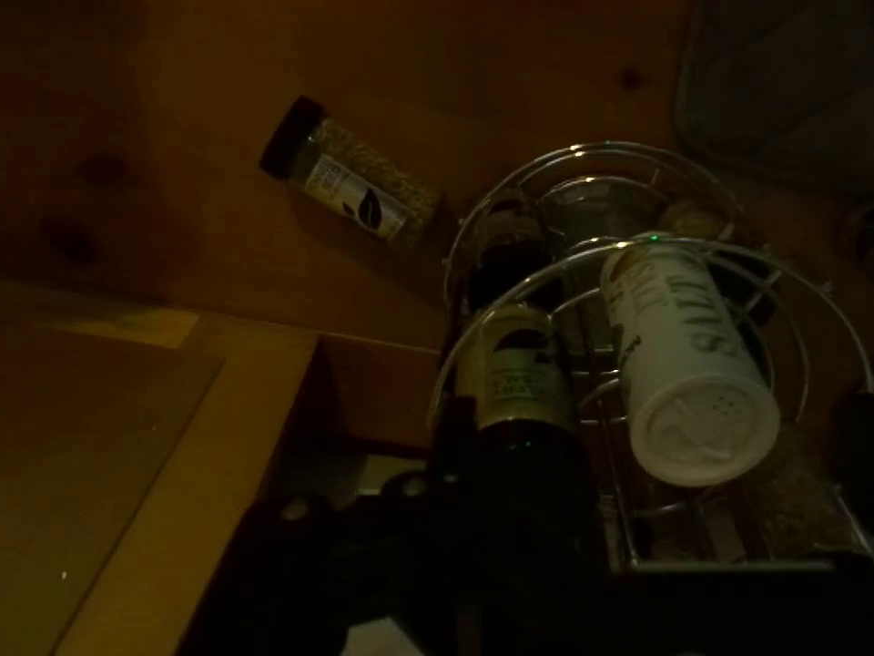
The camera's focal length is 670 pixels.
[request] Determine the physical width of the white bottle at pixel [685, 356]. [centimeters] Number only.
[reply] 3.8
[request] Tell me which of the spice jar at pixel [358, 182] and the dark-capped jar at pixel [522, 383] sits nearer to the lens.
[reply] dark-capped jar
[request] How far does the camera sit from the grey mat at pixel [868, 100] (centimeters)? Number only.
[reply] 36.5
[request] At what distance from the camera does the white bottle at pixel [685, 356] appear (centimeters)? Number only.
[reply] 18.1
